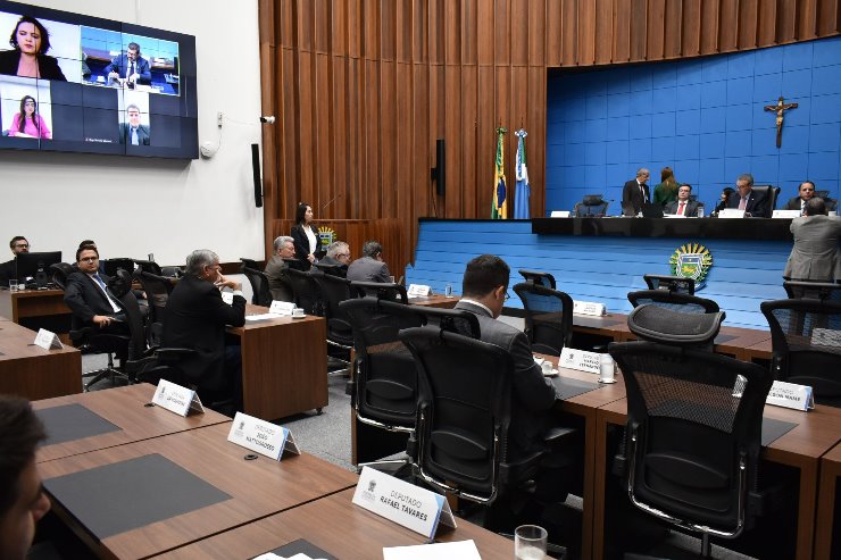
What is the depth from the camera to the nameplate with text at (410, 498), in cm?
152.2
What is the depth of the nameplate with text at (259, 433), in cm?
198.2
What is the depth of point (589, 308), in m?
4.873
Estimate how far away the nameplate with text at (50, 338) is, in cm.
361.3
